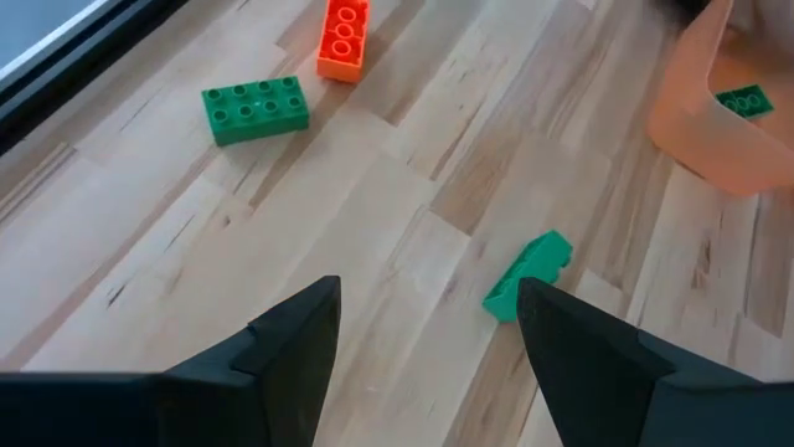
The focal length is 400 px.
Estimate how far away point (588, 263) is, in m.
0.31
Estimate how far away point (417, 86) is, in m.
0.33
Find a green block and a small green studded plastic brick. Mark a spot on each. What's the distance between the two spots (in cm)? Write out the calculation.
Green block: at (257, 109), depth ≈ 26.9 cm
Small green studded plastic brick: at (748, 103), depth ≈ 37.8 cm
Difference across the image ≈ 42.9 cm
Depth difference = 37.8 - 26.9 = 10.9 cm
Straight-line distance = √(difference across the image² + depth difference²) = √(42.9² + 10.9²) = 44.3 cm
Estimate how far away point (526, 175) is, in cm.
32.4
